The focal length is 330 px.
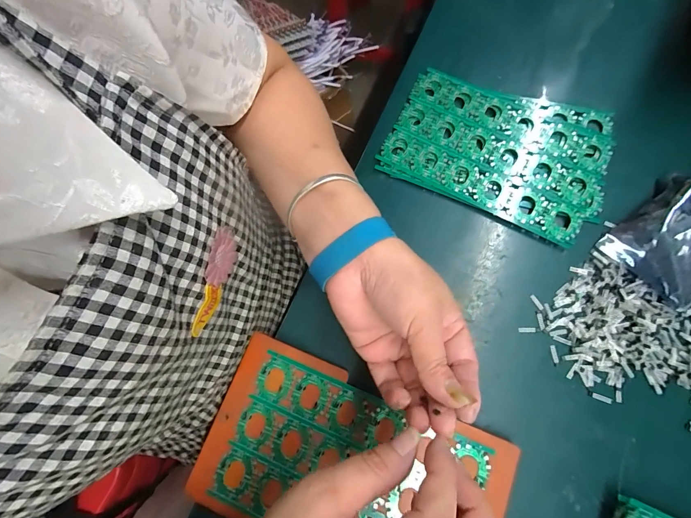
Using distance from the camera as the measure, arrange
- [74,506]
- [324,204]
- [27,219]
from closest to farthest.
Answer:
[27,219] < [324,204] < [74,506]

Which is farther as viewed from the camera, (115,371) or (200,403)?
(200,403)

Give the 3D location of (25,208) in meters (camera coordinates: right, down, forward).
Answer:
(-0.114, -0.018, 0.116)

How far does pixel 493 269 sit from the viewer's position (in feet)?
1.015

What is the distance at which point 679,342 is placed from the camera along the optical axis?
0.280 m

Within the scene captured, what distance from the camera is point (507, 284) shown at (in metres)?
0.306

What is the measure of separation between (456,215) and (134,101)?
0.274 metres

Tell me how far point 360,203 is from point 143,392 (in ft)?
0.591

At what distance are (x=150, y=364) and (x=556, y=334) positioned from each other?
314mm

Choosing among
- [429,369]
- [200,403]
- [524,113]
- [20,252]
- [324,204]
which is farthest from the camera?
[524,113]

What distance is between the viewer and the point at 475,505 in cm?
15.4

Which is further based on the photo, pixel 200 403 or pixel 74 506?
pixel 74 506

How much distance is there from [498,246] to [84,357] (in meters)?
0.318

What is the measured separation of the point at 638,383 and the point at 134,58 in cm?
42.0

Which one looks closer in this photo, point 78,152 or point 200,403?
point 78,152

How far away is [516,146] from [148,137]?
1.057 ft

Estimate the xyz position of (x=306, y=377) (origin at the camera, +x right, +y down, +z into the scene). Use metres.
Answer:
(-0.034, 0.102, 0.287)

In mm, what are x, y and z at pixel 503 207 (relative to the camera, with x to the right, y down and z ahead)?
(153, -51, 313)

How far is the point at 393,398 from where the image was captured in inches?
8.07

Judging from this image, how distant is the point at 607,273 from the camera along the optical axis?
0.970 feet

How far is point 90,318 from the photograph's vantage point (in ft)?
0.470

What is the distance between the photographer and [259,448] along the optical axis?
27.8cm

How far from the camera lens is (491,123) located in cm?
33.1
